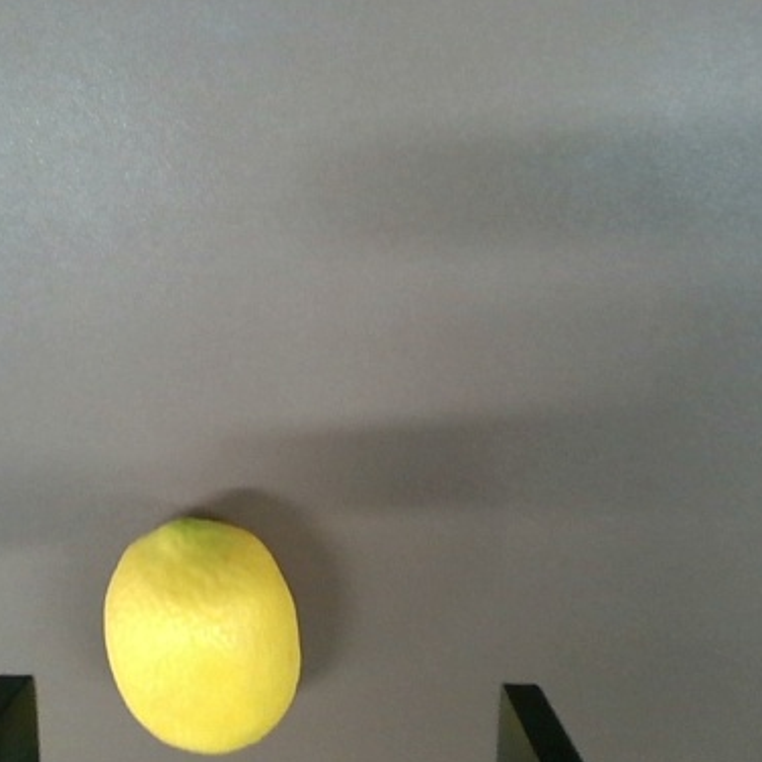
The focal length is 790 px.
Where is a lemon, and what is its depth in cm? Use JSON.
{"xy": [201, 635], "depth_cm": 23.5}
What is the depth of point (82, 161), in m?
0.25
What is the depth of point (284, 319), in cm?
26.5
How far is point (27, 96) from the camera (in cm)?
24.4
